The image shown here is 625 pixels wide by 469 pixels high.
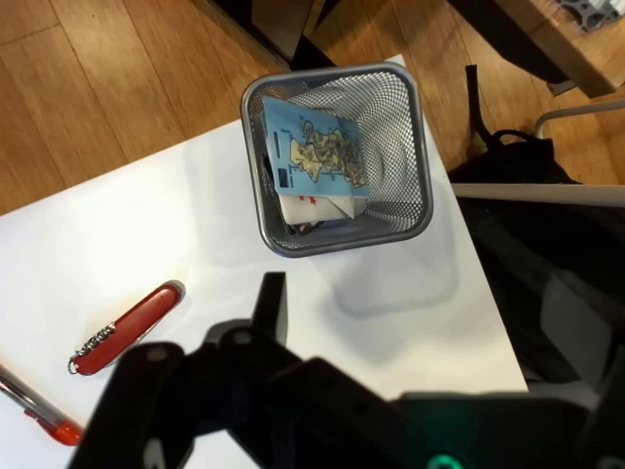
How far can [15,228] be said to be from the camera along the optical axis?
13.61 inches

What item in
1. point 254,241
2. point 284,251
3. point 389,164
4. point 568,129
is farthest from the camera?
point 568,129

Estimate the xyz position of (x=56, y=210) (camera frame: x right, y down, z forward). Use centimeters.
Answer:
(-18.4, -1.7, 34.8)

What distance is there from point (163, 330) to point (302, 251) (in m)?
0.16

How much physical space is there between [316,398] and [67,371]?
335 mm

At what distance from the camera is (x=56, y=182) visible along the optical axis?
104.5cm

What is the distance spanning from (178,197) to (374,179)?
146 mm

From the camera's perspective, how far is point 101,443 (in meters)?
0.08

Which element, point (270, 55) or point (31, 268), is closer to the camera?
point (31, 268)

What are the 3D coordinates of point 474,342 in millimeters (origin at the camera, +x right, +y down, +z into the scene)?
(138, 92, 402)

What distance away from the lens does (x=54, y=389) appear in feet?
1.18

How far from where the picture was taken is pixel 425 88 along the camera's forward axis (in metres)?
1.15

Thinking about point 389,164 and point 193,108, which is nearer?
point 389,164

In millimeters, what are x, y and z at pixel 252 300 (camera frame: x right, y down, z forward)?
(-47, 52, 374)

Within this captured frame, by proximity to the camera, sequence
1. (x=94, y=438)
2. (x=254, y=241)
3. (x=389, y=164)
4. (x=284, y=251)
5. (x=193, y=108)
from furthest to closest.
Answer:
(x=193, y=108) → (x=254, y=241) → (x=389, y=164) → (x=284, y=251) → (x=94, y=438)

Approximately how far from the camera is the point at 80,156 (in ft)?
3.44

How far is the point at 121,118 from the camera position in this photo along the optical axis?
1.05m

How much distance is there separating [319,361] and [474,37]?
4.055 feet

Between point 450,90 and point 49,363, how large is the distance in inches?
41.76

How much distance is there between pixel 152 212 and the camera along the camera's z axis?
0.36 metres

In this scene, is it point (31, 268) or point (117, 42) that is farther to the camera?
point (117, 42)

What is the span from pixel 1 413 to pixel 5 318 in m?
0.07

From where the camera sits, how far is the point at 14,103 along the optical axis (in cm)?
102.1
